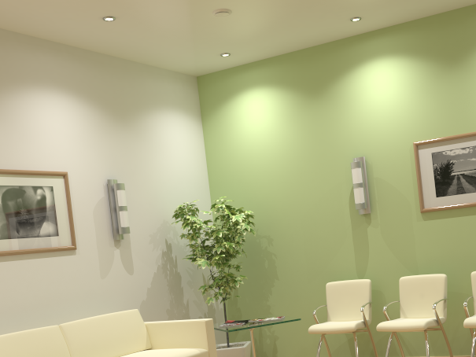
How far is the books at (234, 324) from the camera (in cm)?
666.4
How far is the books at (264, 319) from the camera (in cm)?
669.5
